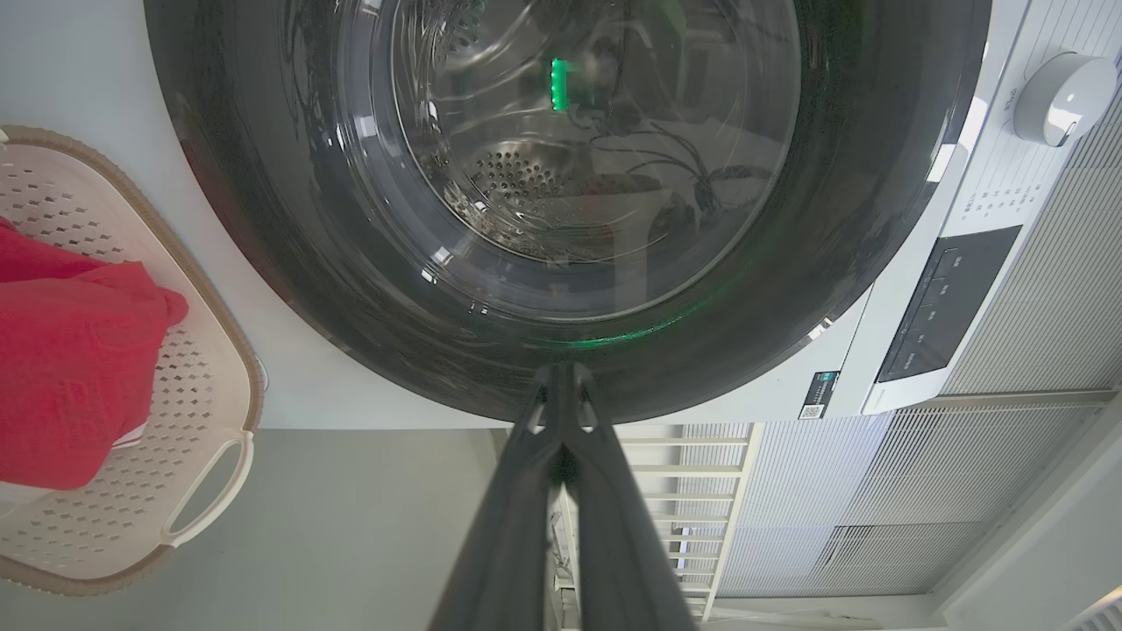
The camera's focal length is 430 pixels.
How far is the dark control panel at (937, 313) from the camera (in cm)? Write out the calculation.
Real size ≈ 15.5 cm
Edge pixels: (903, 378), (980, 232)
Apparent size = √((980 − 903)² + (378 − 232)²) = 165 px
Depth = focal length × real size / apparent size = 430 × 15.5 / 165 = 40.4 cm
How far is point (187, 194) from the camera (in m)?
0.330
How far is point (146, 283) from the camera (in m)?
0.350
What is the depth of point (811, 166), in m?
0.281
